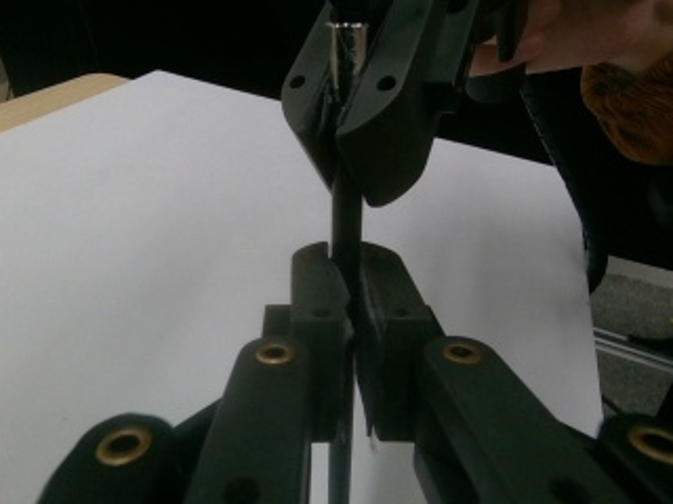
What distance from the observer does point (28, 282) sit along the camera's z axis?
0.834 feet

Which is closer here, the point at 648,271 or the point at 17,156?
the point at 17,156

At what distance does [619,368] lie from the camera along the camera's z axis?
1.128m

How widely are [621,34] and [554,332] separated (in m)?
0.170

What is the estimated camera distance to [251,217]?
0.340 metres

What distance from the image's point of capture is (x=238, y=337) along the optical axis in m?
0.249

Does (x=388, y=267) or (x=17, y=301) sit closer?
(x=388, y=267)

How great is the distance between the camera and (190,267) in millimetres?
286

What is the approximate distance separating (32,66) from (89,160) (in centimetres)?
105.9

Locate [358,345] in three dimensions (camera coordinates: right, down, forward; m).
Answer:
(0.004, 0.019, 0.092)

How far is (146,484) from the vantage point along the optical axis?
0.162 ft

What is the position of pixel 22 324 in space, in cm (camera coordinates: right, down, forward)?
(-16.9, 3.9, 23.1)

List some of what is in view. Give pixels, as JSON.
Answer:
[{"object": "thin dark rod", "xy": [348, 223]}]

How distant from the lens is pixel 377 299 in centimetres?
8.4

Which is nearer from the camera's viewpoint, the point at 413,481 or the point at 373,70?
the point at 373,70

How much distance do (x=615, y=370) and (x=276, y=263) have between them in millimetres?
1103

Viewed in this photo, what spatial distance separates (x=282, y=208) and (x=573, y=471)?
31.6 cm

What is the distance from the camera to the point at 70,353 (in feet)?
0.727
